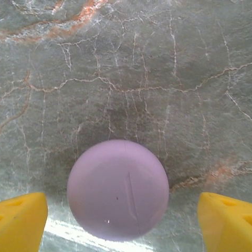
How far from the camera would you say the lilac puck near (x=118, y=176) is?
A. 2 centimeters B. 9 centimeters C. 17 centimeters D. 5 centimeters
B
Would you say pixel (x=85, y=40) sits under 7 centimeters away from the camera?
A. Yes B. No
B
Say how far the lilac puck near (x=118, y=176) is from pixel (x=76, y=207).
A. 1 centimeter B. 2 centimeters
B
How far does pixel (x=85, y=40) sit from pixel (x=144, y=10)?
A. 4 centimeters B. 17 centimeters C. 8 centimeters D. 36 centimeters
A
